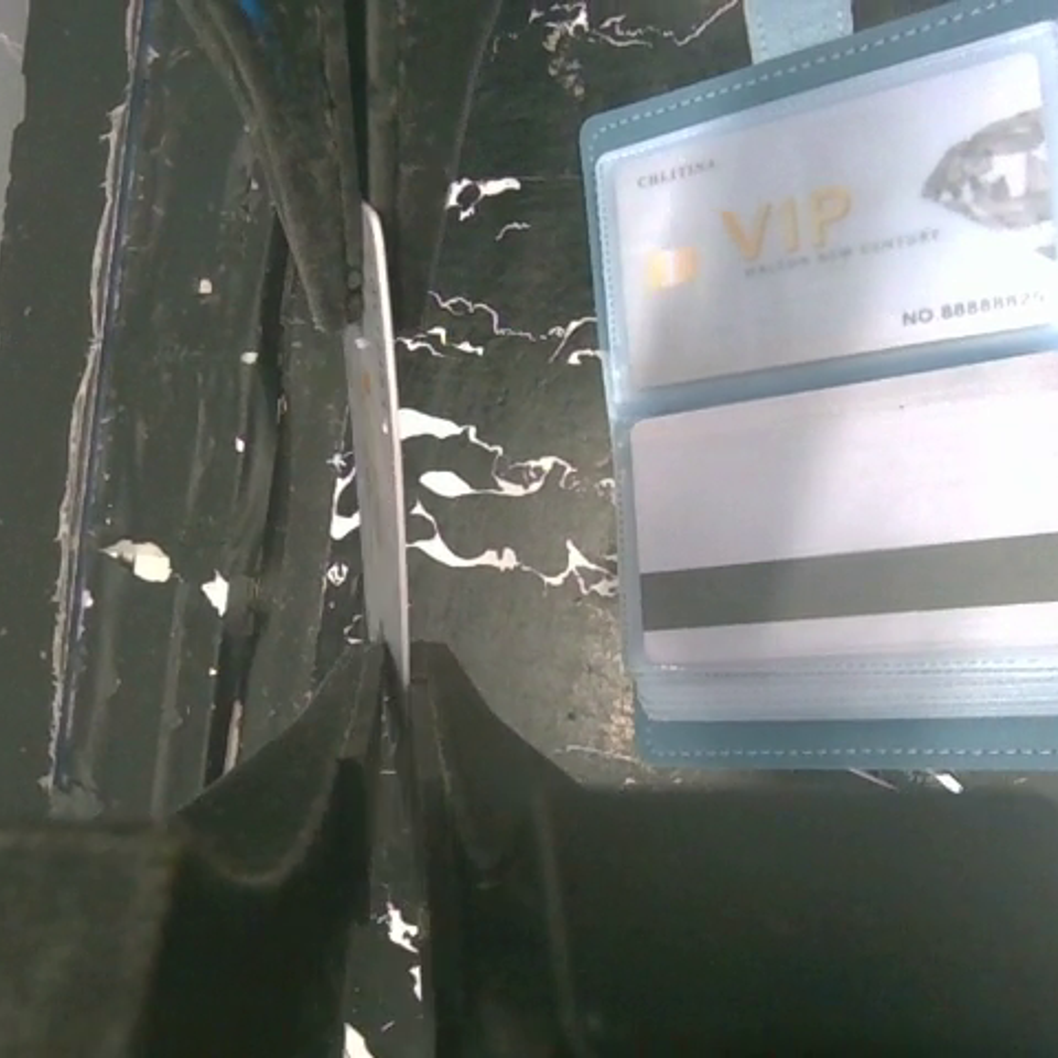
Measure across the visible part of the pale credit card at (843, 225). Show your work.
Real span ≈ 5.7 cm
Edge pixels: (823, 97), (864, 352)
Span in the image = √((864 − 823)² + (352 − 97)²) = 258 px
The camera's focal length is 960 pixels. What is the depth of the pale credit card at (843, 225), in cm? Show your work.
Depth = focal length × real span ÷ span in the image = 960 × 5.7 ÷ 258 = 21.2 cm
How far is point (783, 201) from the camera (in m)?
0.21
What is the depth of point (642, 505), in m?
0.21
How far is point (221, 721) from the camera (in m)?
0.30
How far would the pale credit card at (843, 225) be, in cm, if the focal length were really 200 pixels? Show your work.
Depth = focal length × real span ÷ span in the image = 200 × 5.7 ÷ 258 = 4.4 cm
